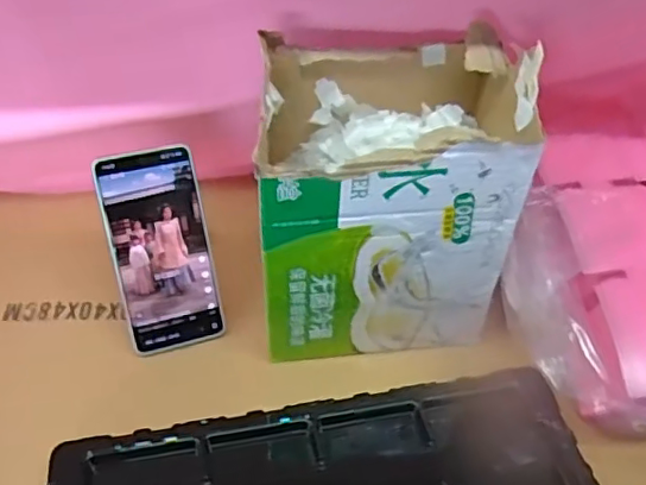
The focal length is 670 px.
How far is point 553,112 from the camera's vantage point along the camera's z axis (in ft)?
2.188

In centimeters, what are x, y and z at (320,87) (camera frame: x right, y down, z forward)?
(-0.2, -12.4, 54.1)

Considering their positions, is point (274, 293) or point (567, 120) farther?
point (567, 120)

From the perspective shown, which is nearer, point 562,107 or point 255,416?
point 255,416

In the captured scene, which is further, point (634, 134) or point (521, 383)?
point (634, 134)

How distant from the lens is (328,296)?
51.1cm

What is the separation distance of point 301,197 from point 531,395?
24.3 cm

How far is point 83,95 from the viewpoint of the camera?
641mm

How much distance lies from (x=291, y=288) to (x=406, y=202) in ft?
0.367

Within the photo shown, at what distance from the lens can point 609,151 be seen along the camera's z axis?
617 millimetres

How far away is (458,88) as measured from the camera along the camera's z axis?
56.4 cm

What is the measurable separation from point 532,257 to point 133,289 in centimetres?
32.4

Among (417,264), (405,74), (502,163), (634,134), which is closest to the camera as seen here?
(502,163)

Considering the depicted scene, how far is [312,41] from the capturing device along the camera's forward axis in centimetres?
55.6

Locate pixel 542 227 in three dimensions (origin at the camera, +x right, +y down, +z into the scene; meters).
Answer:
(0.176, -0.012, 0.545)

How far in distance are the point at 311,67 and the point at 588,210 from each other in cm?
25.1

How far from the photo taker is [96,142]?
0.663m

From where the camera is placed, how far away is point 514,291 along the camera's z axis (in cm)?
55.8

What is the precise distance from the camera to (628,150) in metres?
0.614

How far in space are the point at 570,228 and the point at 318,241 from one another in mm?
215

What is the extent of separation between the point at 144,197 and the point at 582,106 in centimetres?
42.3

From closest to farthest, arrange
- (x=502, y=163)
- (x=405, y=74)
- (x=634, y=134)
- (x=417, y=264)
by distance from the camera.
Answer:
(x=502, y=163), (x=417, y=264), (x=405, y=74), (x=634, y=134)

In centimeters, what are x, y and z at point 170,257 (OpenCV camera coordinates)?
(-12.6, 1.2, 55.4)
